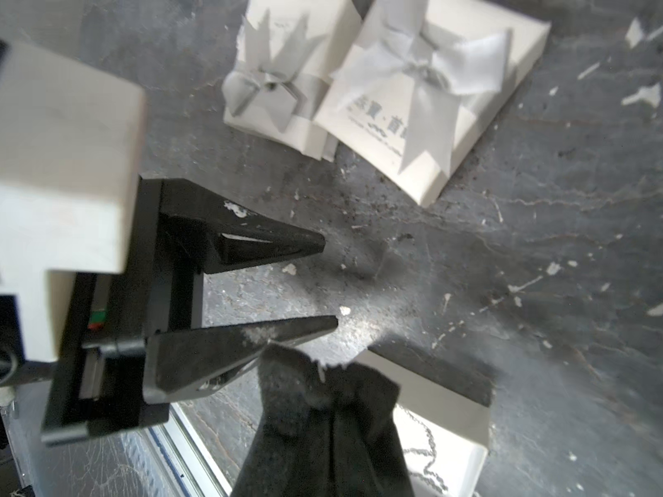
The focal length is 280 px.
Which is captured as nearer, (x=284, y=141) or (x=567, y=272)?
(x=567, y=272)

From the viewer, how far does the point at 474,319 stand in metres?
0.144

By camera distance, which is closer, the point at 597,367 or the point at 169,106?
the point at 597,367

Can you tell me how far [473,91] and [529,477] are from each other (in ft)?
0.549

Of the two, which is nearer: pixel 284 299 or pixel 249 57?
pixel 249 57

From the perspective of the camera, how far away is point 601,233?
11.7cm

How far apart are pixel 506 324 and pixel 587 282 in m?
0.037

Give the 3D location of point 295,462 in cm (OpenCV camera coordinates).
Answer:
(-0.8, 4.5, 6.2)

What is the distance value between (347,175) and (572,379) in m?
0.151

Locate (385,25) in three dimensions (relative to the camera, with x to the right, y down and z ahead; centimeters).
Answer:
(2.4, -9.2, 12.3)

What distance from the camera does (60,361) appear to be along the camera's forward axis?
9.5cm

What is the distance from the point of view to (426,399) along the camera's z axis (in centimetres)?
14.2

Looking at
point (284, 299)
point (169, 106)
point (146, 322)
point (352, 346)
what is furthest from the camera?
point (169, 106)

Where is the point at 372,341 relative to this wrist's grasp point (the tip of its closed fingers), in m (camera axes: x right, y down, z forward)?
(0.019, 0.003, 0.080)

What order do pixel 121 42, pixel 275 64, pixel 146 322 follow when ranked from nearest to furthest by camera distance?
pixel 146 322, pixel 275 64, pixel 121 42

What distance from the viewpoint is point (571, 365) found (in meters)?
0.124

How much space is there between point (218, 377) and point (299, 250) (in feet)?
0.244

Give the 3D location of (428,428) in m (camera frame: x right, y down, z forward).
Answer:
(0.045, 0.078, 0.129)

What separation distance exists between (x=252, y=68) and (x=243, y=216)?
0.291ft

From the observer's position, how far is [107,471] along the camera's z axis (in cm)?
37.3

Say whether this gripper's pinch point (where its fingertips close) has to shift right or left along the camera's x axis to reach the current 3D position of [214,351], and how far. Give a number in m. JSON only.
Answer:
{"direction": "left", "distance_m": 0.051}

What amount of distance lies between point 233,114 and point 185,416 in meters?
0.273

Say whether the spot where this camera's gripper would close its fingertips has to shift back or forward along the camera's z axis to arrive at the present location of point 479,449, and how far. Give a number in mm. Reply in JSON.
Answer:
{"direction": "forward", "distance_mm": 24}

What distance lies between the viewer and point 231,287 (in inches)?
9.48

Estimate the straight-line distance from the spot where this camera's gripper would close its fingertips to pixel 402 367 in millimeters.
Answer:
79

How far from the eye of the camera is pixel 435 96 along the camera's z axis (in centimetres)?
11.3

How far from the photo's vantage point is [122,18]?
0.329 metres
